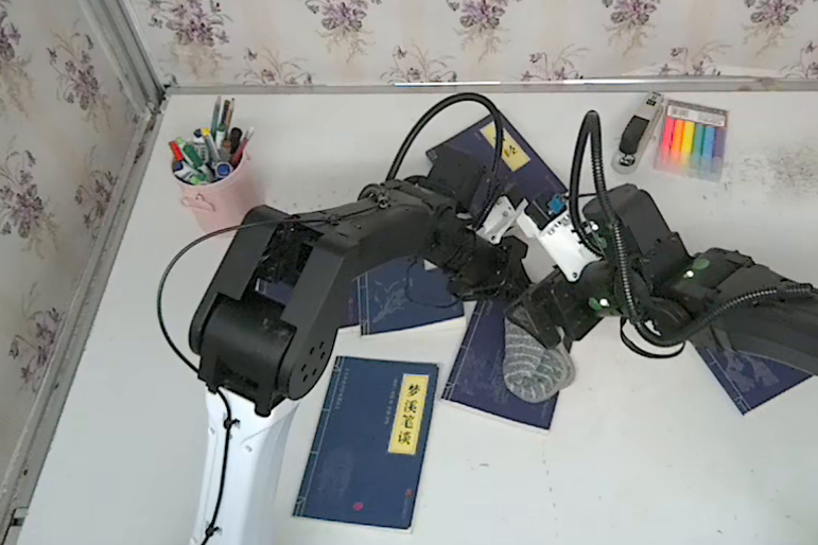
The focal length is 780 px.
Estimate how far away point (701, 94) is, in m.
1.263
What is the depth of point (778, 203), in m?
1.104
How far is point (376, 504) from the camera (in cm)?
82.3
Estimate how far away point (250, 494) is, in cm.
60.6
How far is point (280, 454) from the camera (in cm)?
63.0
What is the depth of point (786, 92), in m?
1.266
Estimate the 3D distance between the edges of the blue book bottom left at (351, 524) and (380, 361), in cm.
17.9
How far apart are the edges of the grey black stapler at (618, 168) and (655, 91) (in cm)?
13.5
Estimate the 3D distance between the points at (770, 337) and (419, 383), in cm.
45.6
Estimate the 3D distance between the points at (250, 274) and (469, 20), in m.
0.704
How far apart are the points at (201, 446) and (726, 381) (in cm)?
59.3
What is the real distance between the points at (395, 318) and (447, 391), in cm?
11.9
